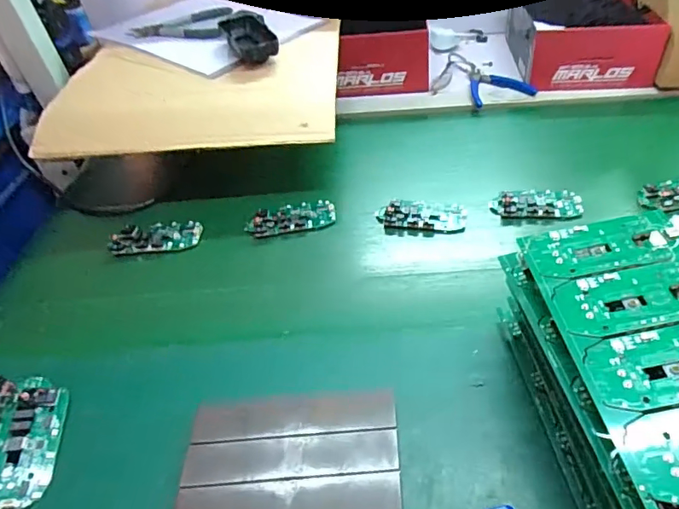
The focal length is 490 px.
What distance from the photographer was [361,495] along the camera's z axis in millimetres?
317

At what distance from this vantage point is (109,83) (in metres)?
0.586

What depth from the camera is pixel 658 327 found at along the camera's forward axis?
270 millimetres

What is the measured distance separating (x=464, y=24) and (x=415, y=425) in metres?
0.753

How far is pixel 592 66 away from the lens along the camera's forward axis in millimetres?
655

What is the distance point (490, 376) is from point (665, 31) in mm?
562

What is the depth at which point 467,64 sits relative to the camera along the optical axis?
0.751 metres

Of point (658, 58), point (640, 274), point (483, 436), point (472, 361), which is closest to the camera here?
point (640, 274)

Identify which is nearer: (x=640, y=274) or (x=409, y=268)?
(x=640, y=274)

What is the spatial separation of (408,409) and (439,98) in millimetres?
477

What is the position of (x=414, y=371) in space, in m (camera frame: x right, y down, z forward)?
(0.061, 0.094, 0.382)

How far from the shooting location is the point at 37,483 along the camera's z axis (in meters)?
0.358

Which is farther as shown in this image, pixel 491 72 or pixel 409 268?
pixel 491 72

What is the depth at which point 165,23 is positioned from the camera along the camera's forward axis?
715 millimetres

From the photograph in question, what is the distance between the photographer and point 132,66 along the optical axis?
0.598 metres

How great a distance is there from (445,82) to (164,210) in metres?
0.437

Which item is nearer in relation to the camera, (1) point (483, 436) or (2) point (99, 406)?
(1) point (483, 436)

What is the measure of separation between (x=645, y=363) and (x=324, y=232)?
34.1 centimetres

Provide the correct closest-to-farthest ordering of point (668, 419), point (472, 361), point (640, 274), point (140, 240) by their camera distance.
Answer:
point (668, 419) → point (640, 274) → point (472, 361) → point (140, 240)

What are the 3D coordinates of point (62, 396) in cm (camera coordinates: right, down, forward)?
(-20.9, 10.9, 39.8)

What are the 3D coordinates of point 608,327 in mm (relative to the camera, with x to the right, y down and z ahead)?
(162, 44, 275)

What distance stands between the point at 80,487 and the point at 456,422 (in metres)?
0.264

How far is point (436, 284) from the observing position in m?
0.454
